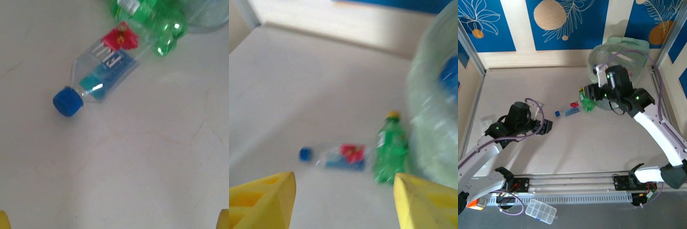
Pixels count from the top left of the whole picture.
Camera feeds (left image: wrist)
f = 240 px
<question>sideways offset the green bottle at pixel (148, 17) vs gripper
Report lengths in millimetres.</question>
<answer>52 mm right</answer>
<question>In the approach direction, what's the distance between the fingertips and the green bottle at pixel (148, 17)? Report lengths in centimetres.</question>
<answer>around 30.2 cm</answer>
